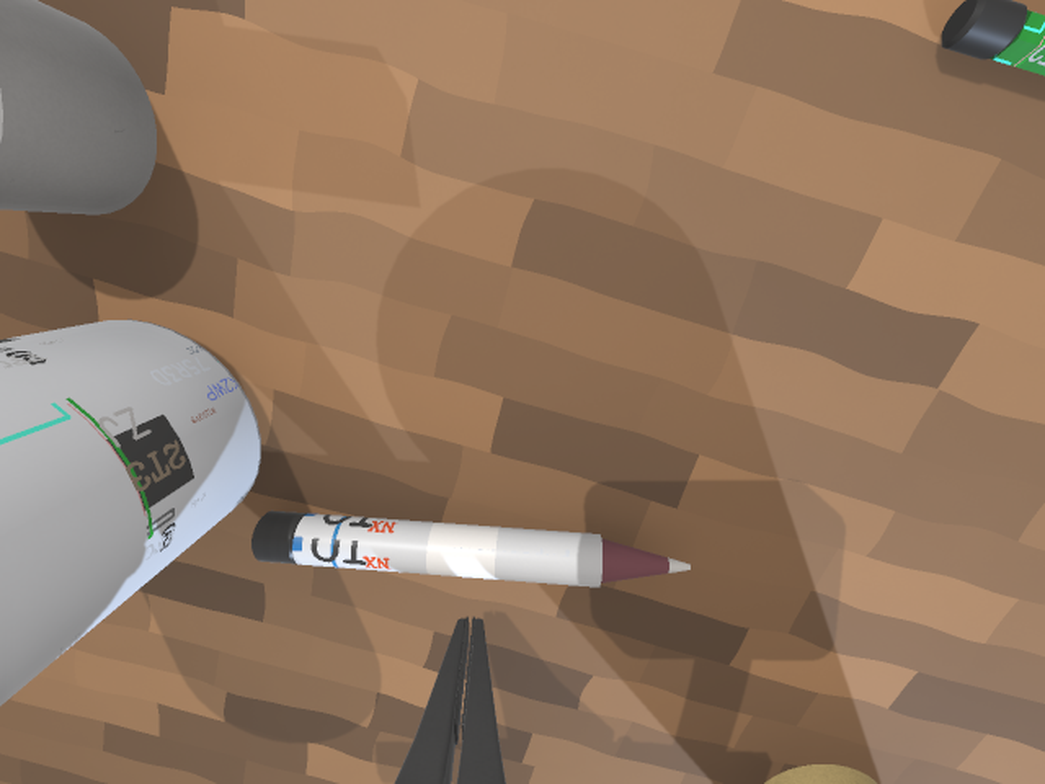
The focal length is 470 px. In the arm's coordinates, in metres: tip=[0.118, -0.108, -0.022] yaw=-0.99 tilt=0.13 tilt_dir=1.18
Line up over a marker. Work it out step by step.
Marker: at (451, 549)
Spot straight below the gripper: (478, 588)
Offset right in the image ~ -0.007 m
Offset up in the image ~ 0.025 m
Image right, in the arm's axes = (cos(yaw), sin(yaw)) = (cos(-0.99), sin(-0.99)) = (0.549, -0.836)
Image up, in the arm's axes = (-sin(yaw), cos(yaw)) = (0.836, 0.549)
Move = offset right * image right + offset up * image up = -0.007 * (0.549, -0.836) + 0.025 * (0.836, 0.549) = (0.017, 0.020) m
Target = tip + move = (0.118, -0.108) + (0.017, 0.020) = (0.135, -0.088) m
Distance to move = sqrt(0.017**2 + 0.020**2) = 0.026 m
Already lined up (within 0.02 m)? 0.026 >= 0.02, so no
